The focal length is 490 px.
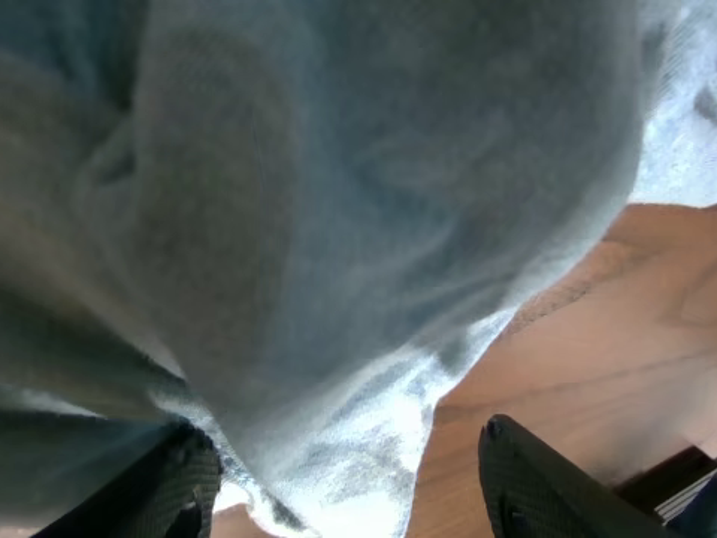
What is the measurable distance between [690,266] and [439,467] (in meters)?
0.12

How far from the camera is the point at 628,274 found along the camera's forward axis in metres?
0.16

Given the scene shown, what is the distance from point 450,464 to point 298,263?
0.12m

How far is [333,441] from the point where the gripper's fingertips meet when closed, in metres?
0.03

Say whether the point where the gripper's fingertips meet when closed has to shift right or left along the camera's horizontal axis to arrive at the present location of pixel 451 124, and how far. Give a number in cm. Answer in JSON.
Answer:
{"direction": "right", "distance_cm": 2.0}

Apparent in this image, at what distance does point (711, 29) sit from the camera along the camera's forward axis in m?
0.12

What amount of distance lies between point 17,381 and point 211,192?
0.04 m

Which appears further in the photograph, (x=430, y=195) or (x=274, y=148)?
(x=430, y=195)

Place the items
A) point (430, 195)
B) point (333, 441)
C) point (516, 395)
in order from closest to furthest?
point (430, 195) < point (333, 441) < point (516, 395)

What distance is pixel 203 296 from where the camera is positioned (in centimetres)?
8.1

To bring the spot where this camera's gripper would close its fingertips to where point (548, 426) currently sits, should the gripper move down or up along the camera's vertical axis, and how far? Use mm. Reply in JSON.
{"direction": "down", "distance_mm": 30}

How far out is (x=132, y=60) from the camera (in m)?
0.06

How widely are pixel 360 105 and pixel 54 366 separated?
0.06 m

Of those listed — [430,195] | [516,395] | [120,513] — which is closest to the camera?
[120,513]

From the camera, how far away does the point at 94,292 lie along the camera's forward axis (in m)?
0.07

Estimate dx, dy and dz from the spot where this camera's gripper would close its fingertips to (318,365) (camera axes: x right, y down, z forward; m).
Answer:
(-0.006, -0.014, 0.004)

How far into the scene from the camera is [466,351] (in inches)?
5.12

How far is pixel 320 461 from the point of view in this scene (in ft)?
0.39

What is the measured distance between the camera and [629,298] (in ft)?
0.56

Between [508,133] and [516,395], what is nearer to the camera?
[508,133]

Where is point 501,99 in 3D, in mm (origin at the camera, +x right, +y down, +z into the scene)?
(27, -32, 92)

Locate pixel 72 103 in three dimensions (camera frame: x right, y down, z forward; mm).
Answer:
(-36, -21, 60)

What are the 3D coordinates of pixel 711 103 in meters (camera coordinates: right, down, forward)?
(0.097, -0.046, 0.134)

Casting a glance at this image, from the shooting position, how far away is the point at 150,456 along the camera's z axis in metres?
0.07

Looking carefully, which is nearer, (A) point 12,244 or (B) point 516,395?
(A) point 12,244

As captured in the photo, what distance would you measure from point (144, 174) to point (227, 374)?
0.04m

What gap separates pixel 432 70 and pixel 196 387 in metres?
0.07
